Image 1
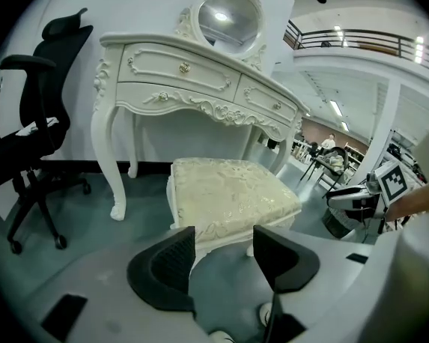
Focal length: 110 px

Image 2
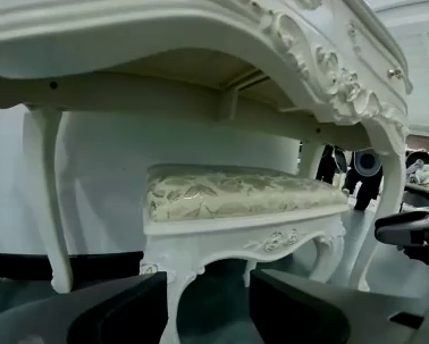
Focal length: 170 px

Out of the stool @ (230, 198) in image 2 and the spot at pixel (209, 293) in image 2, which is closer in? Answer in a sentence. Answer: The stool @ (230, 198) in image 2 is nearer.
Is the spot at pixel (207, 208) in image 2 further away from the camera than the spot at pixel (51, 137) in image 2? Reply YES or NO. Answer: NO
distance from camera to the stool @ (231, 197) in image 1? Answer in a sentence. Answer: That's 225 millimeters.
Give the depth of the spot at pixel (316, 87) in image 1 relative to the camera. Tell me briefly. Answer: 2395 millimeters.
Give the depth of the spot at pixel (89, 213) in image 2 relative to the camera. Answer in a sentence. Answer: It's about 431 millimeters away.
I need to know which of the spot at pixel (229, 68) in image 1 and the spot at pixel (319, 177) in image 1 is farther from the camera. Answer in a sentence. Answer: The more distant is the spot at pixel (319, 177) in image 1.
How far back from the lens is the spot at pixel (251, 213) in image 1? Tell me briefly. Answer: Looks like 200 millimeters.
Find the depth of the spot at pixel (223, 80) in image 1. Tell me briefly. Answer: Around 334 millimeters.
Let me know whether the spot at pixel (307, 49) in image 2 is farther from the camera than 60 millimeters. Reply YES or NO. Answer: YES
